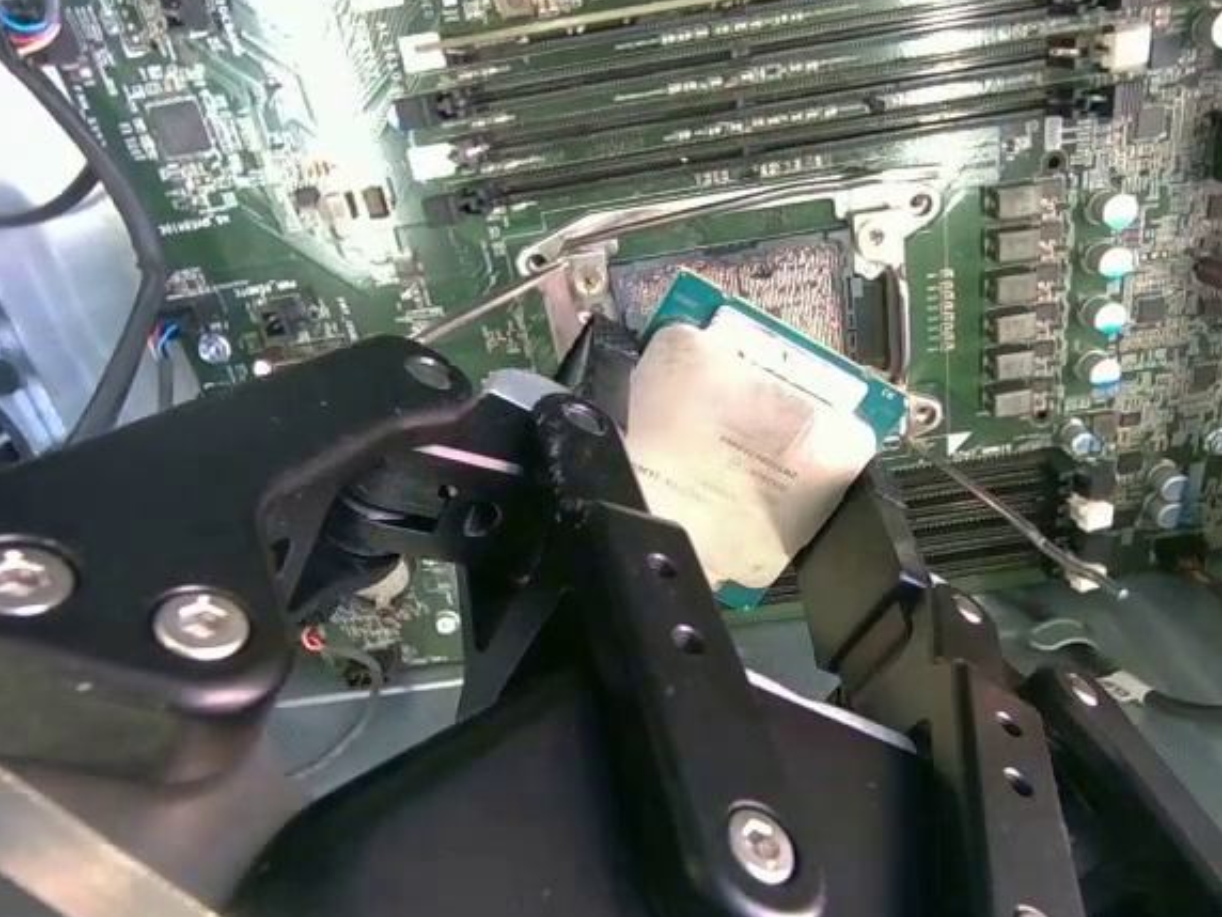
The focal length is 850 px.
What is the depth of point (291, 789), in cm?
6.5
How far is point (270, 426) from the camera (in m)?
0.086
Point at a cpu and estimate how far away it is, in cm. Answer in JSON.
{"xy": [750, 456], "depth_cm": 14.5}
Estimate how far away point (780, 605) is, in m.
0.256
